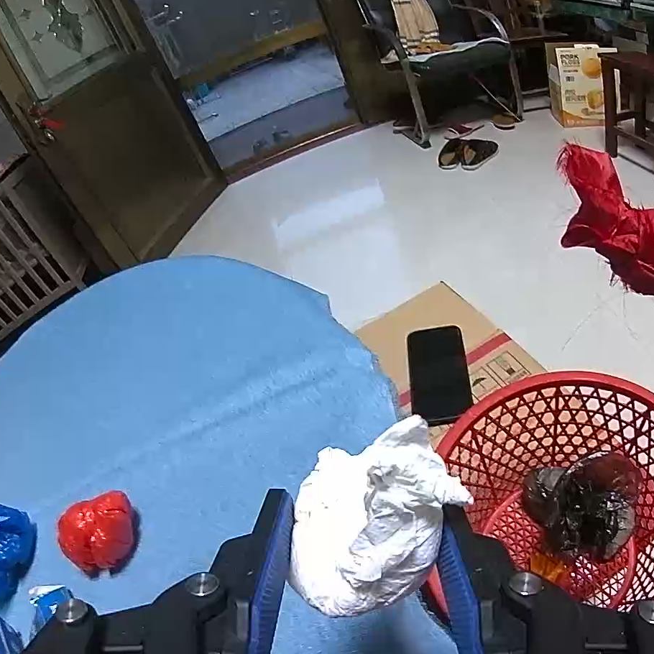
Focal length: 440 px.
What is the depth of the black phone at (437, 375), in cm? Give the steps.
Real size ≈ 7.5 cm
Opposite edges: (409, 380), (468, 371)
Size in pixels = √((468 - 409)² + (380 - 371)²) = 60 px
Depth = focal length · real size / size in pixels = 440 · 7.5 / 60 = 55.0 cm
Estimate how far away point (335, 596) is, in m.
0.10
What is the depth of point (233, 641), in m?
0.07
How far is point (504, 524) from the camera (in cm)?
39.1
